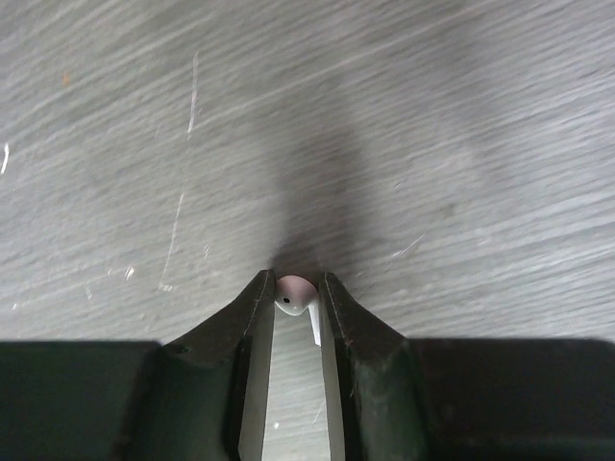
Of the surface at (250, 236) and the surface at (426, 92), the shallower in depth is the surface at (426, 92).
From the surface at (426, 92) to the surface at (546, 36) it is thirty-nine millimetres.
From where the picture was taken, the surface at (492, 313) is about one hundred forty-four millimetres away.
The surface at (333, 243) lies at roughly one hundred forty-seven millimetres from the camera.
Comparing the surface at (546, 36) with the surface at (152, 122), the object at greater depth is the surface at (152, 122).
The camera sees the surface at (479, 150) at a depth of one hundred twenty-nine millimetres.
